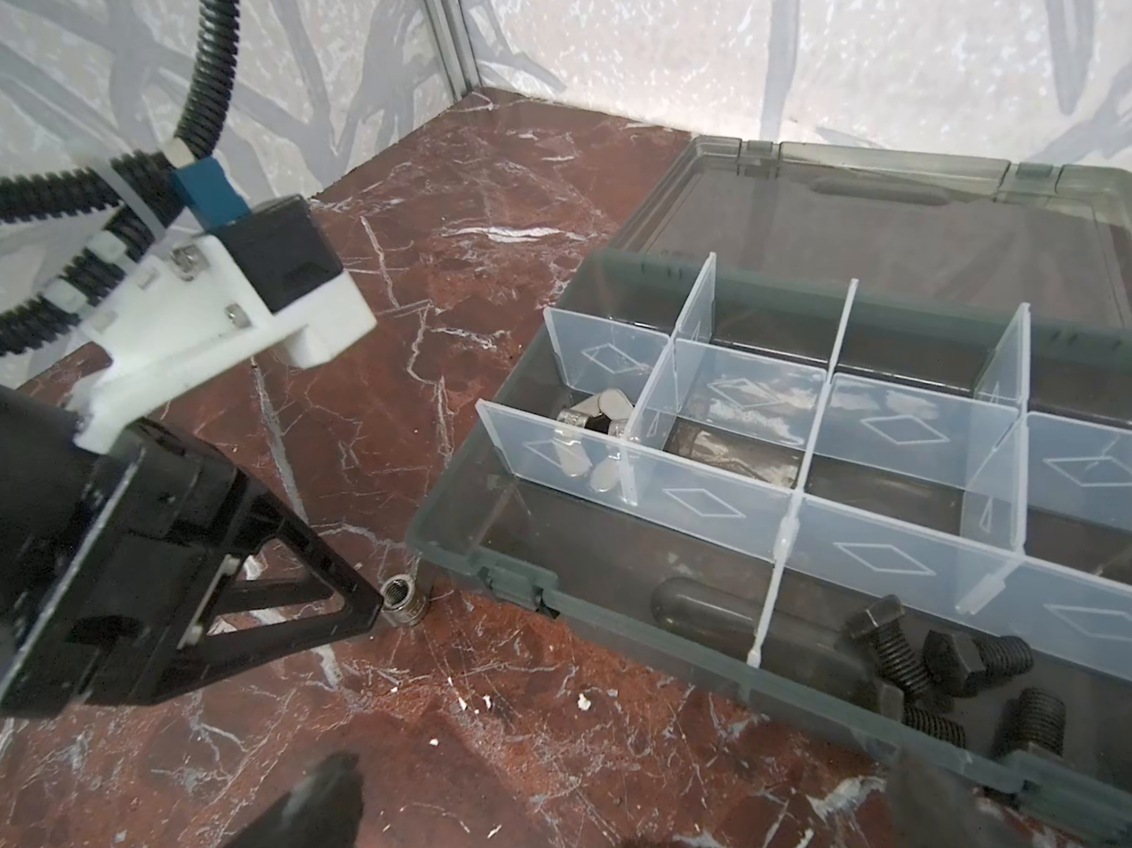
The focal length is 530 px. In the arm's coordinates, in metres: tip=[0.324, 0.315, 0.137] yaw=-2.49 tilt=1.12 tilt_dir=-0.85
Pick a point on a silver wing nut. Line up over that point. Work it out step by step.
Silver wing nut: at (408, 607)
Where the gripper would land: (659, 843)
Gap right in the image: about -0.111 m
Gap up in the image: about 0.087 m
Image right, in the arm's axes = (cos(yaw), sin(yaw)) = (cos(-2.49), sin(-2.49)) = (-0.795, -0.606)
Image up, in the arm's axes = (-sin(yaw), cos(yaw)) = (0.606, -0.795)
Move = gap right * image right + gap up * image up = -0.111 * (-0.795, -0.606) + 0.087 * (0.606, -0.795) = (0.141, -0.002) m
New position = tip + move = (0.324, 0.315) + (0.141, -0.002) = (0.465, 0.313) m
Distance to move = sqrt(0.141^2 + (-0.002)^2) = 0.141 m
Lined up before moving (within 0.02 m)? 0.141 >= 0.02, so no
